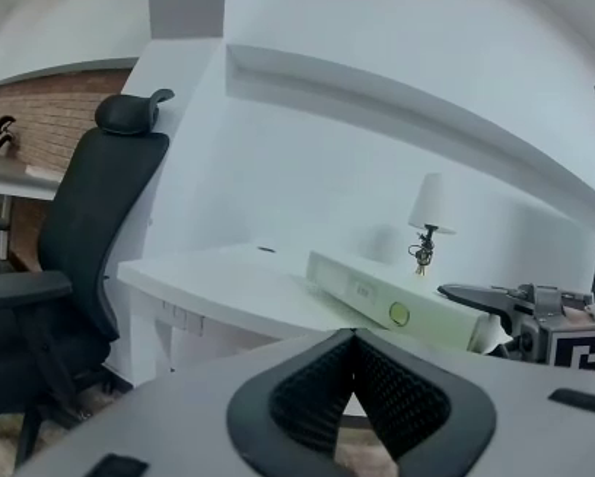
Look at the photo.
1. How far back from the lens is the point at (153, 229), in metres?
approximately 0.759 m
2. Which lies at the greater depth: the point at (271, 37) or the point at (254, 78)?
the point at (254, 78)
3. I want to know how far the point at (445, 72) is from the point at (375, 12). Measure in metres.
approximately 0.423 m
4. Given 2.1 m, is the point at (223, 200) nearer the camera than that?
yes
5. Depth reading at the point at (445, 72), in metres?
approximately 0.623 m
6. What's the camera depth reading for the point at (467, 299), in metres?
approximately 0.199 m
7. Can you tell how far the point at (375, 12) is from the camera, in metres?
approximately 0.638 m
8. What distance is there between the point at (467, 299) and the point at (254, 78), in metres?
approximately 1.120 m
